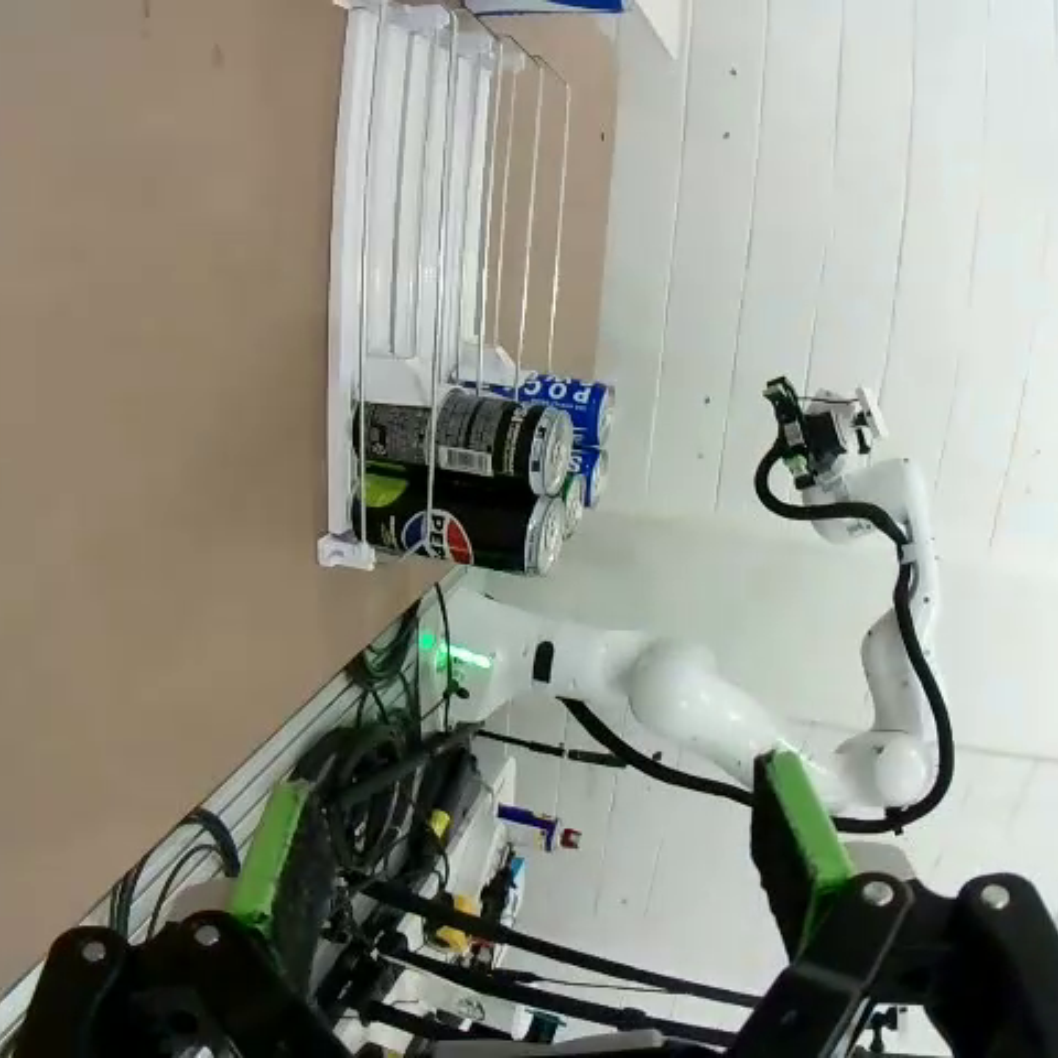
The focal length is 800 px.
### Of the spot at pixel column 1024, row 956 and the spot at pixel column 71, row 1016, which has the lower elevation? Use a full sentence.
Of the spot at pixel column 1024, row 956 and the spot at pixel column 71, row 1016, the spot at pixel column 71, row 1016 is lower.

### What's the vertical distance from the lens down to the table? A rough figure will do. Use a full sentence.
The camera is 28 centimeters above the table.

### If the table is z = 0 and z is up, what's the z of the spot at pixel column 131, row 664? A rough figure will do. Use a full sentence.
Relative to the table, the height of the spot at pixel column 131, row 664 is 0 centimeters.

